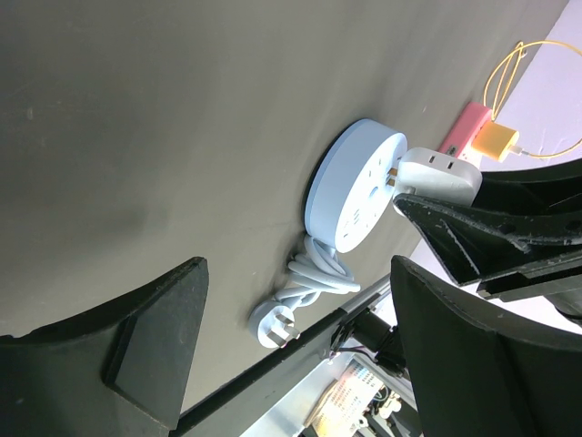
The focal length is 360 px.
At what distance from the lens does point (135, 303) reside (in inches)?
3.69

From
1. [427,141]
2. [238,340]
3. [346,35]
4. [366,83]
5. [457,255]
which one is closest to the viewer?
[346,35]

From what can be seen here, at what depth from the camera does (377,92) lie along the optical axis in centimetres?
25.1

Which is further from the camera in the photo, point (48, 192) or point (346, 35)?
point (346, 35)

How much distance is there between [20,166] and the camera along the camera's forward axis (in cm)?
10.0

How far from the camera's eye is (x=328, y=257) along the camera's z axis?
0.277 meters

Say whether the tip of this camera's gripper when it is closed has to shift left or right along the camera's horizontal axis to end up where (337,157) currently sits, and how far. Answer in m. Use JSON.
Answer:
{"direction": "right", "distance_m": 0.027}

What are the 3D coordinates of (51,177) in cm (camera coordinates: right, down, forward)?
(-7.5, -1.3, 10.9)

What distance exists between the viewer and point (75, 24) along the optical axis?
92 mm

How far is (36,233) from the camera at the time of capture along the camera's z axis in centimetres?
11.4

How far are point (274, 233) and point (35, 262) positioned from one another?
0.477 ft

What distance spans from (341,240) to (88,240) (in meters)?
0.169

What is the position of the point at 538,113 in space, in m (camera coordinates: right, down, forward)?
(0.530, -0.231, 0.766)

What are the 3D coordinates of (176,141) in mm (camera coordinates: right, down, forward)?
(-47, -30, 139)

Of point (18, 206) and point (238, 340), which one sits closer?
point (18, 206)

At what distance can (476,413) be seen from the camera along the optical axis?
7.6 centimetres

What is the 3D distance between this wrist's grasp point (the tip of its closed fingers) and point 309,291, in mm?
142

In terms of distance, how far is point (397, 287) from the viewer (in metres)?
0.136

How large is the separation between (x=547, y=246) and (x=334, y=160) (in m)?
0.136

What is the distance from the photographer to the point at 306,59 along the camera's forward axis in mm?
172

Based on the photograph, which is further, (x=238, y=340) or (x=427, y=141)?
(x=427, y=141)

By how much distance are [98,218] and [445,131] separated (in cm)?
44.9

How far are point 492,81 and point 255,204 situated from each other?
501mm

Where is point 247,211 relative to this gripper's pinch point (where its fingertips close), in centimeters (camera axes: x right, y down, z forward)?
(-2.9, -2.3, 5.6)

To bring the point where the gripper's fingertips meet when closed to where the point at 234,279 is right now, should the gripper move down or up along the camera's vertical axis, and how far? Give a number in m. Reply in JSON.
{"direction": "down", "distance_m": 0.021}

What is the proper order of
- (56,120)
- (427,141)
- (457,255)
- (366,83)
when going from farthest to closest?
(427,141), (457,255), (366,83), (56,120)

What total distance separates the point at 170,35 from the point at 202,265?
0.269ft
